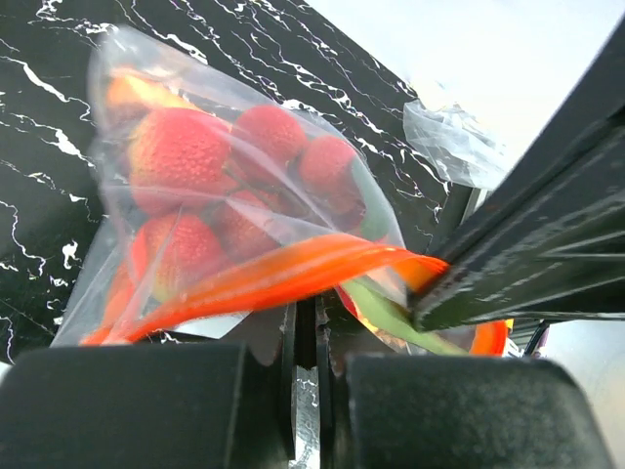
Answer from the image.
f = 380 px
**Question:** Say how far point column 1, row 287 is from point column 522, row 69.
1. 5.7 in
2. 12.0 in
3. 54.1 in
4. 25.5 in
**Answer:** 4.

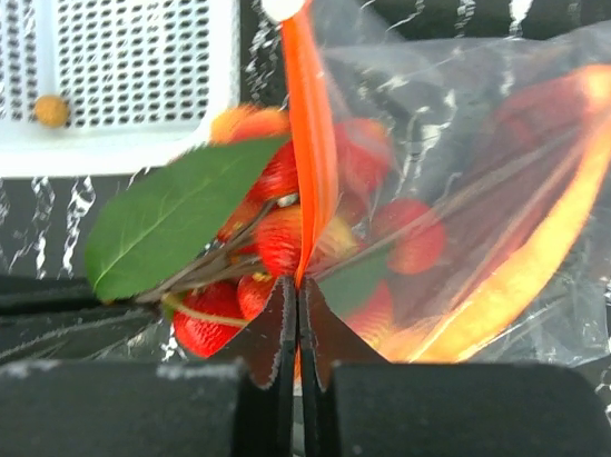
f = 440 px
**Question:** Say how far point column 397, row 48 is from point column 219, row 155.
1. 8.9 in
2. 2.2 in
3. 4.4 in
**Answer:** 1.

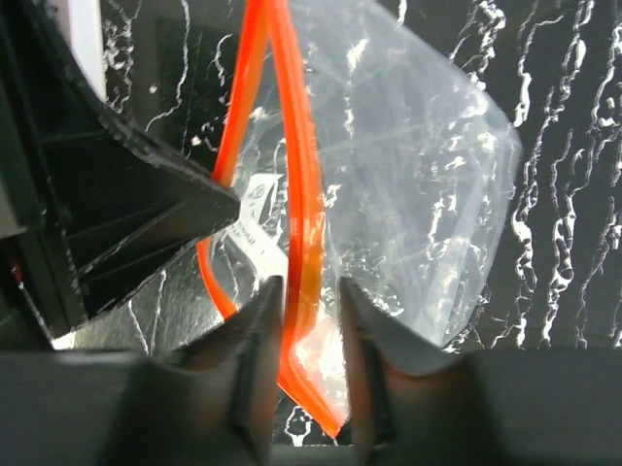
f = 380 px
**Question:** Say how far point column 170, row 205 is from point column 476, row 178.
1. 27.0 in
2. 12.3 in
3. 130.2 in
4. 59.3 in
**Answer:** 2.

